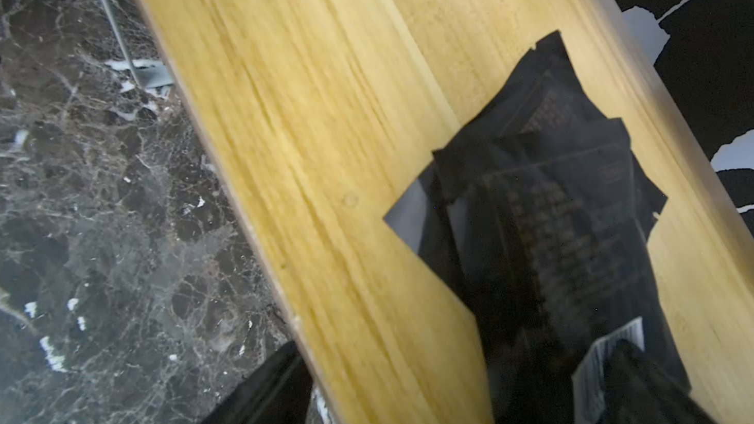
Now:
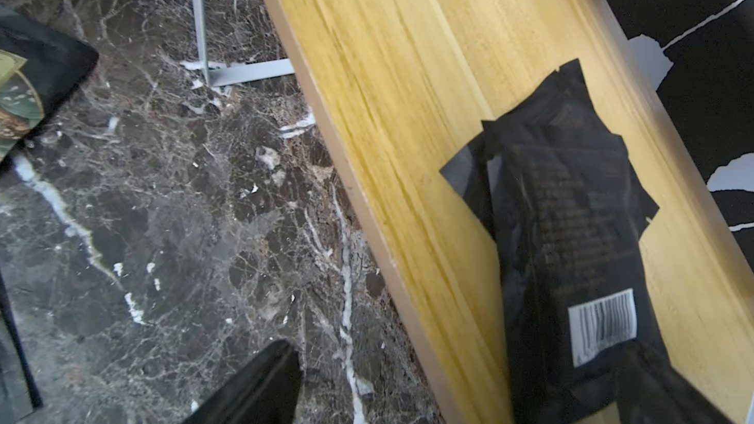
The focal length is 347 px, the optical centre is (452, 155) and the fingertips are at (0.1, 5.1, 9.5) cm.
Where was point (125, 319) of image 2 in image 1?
[41, 368]
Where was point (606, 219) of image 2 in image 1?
[612, 241]
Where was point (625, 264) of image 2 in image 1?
[633, 291]
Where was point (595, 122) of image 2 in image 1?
[586, 107]
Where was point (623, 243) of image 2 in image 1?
[632, 264]
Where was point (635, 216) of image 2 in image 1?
[642, 220]
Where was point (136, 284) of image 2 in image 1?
[54, 325]
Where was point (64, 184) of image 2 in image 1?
out of view
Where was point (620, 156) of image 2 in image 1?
[622, 147]
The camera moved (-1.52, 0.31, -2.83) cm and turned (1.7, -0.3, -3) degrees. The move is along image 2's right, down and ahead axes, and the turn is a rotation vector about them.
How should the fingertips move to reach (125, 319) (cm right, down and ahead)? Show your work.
In image 1: (41, 368)
Lens distortion: small
Without the rotation = (41, 368) rotated by (-1.7, 0.3, 3) degrees = (27, 359)
Disparity in x = 27 - 125 = -98 px
Pixels from centre = 27 - 452 = -425 px
Depth = (focal length * move right - pixels from centre * move ahead) / disparity = (347 * (-1.52) - (-425) * (-2.83)) / (-98) = (-527.44 - 1202.75) / (-98) = -1730.19 / (-98) = 17.7 cm
Right of the camera: about -16.8 cm
Down from the camera: about 7.8 cm
From the fingertips = (right, down, depth) - fingertips = (-16.8, 7.8, 17.7) - (0.1, 5.1, 9.5) = (-16.9, 2.7, 8.2) cm
Between the fingers? no
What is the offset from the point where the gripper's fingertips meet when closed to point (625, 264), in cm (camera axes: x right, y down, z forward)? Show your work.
In image 1: (633, 291)
Lens distortion: small
Without the rotation = (633, 291) rotated by (-1.7, 0.3, 3) degrees = (630, 313)
Disparity in y = 313 - 264 = 49 px
Pixels from centre = 313 - 155 = 158 px
Depth = (focal length * move down - pixels from centre * move ahead) / disparity = (347 * 0.31 - 158 * (-2.83)) / 49 = (107.57 - (-447.14)) / 49 = 554.71 / 49 = 11.3 cm
Right of the camera: about 5.6 cm
Down from the camera: about 3.3 cm
From the fingertips = (right, down, depth) - fingertips = (5.6, 3.3, 11.3) - (0.1, 5.1, 9.5) = (5.5, -1.8, 1.8) cm
Between the fingers? no
